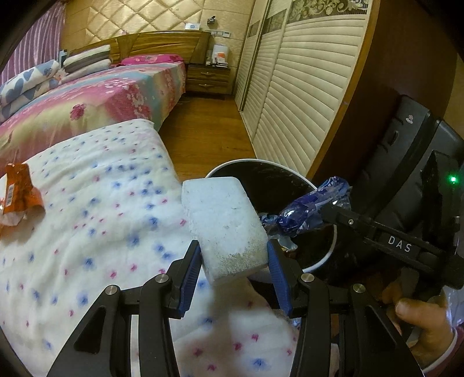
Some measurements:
Q1. Find the true width of the white foam block at <224, 223>.
A1. around 47 millimetres

Q2. Could you estimate how far the round trash bin at <271, 186> is from the camera?
A2. around 316 millimetres

Q3. So how far away from us is the white foam block at <224, 223> in this picture?
A3. around 118 millimetres

Q4. depth of the white flowered cloth at <112, 224>
A4. around 143 millimetres

